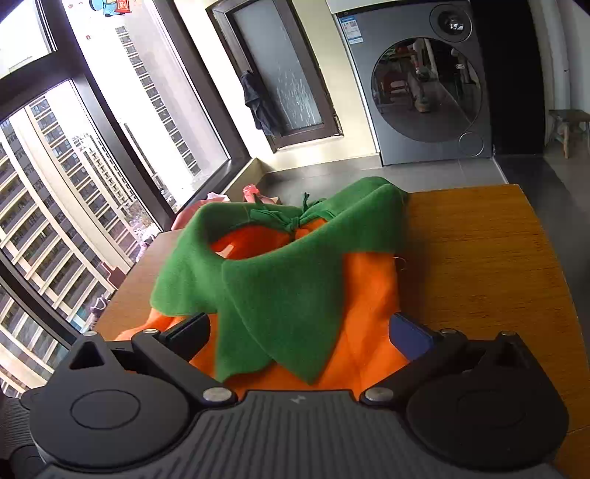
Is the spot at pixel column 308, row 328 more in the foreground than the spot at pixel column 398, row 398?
no
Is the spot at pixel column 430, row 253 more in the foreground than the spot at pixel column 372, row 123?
yes
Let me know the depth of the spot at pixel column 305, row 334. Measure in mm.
about 203 mm
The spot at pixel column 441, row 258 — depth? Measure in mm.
about 229 mm
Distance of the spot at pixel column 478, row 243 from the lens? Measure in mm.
about 223 mm
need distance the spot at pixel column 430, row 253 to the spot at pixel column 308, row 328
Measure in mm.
about 133 mm
